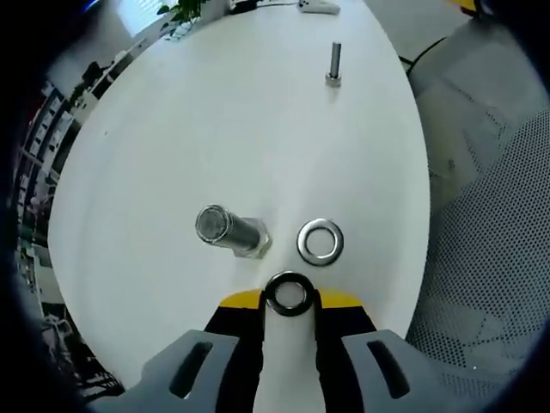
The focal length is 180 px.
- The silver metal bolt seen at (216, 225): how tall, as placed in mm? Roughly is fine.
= 69
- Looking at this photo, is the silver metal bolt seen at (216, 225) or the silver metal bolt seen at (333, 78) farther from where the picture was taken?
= silver metal bolt seen at (333, 78)
